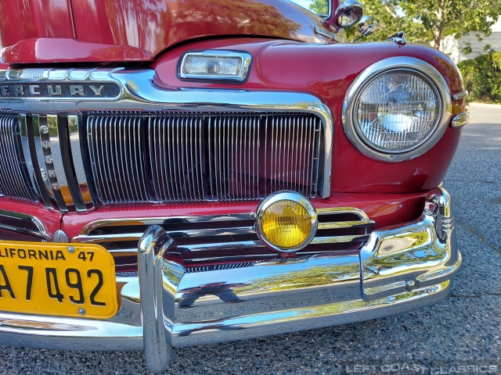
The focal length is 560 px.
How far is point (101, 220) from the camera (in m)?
1.117
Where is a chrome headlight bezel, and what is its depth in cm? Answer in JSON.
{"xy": [378, 73], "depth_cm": 107.5}
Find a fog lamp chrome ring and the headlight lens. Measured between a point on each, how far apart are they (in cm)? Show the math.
Fog lamp chrome ring: pixel (286, 221), depth ≈ 104.6 cm
Headlight lens: pixel (398, 112), depth ≈ 109.6 cm
Gap across the image ≈ 30.5 cm
Depth gap = 109.6 − 104.6 = 5.0 cm
Distance = √(gap across the image² + depth gap²) = √(30.5² + 5.0²) = 30.9 cm
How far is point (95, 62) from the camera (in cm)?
110.6
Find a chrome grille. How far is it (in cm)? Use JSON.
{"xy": [225, 237], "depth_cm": 113.5}
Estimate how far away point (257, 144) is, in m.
1.124
